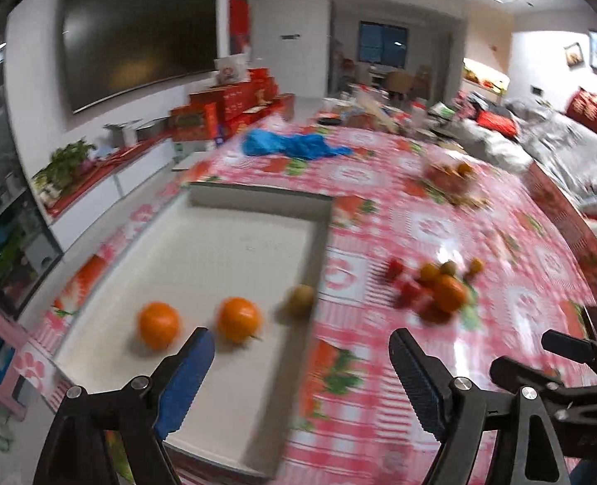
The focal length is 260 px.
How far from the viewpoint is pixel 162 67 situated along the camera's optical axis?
156.9cm

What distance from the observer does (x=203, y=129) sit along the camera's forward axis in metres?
1.678

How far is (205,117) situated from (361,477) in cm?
197.5

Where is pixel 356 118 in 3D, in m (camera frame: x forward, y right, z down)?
(0.837, 0.206, -0.454)

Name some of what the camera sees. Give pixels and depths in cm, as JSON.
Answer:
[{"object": "white shallow tray", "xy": [253, 198], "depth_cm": 33.0}, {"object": "brownish round fruit", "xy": [300, 300], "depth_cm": 21.0}, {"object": "blue cloth", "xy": [295, 146], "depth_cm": 51.6}]

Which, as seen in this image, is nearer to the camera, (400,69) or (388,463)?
(388,463)

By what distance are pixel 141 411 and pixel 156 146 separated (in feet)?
6.555

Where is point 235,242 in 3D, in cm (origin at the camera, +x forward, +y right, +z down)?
(29.0, -7.3, 0.0)

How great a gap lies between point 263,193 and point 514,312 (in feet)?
1.142

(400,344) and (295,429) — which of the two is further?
(295,429)

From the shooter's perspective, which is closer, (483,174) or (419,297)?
(419,297)

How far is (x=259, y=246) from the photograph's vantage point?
28.5cm

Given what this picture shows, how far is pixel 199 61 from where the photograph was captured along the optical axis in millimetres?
1991

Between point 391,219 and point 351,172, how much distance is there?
0.492 ft

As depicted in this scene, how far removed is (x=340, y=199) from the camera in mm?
375

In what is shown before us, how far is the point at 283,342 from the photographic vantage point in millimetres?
197

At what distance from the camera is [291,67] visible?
12.491 ft

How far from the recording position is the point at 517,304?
21.9 centimetres
